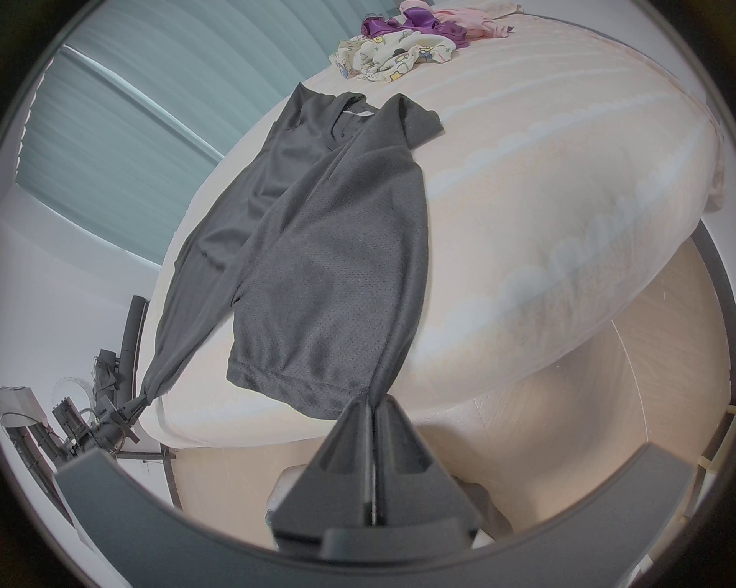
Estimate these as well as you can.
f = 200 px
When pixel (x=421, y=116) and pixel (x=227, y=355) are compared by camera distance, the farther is pixel (x=227, y=355).
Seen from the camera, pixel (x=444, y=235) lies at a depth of 9.7 centimetres.
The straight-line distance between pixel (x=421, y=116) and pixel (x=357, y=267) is 13.5 centimetres.
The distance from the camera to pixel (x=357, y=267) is 10.7 centimetres.
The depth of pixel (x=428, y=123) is 12.2 centimetres.
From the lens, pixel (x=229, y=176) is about 45.5 centimetres away.
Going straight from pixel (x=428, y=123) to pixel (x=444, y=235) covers 10.7 centimetres.
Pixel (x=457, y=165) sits 10.6 centimetres from the camera.
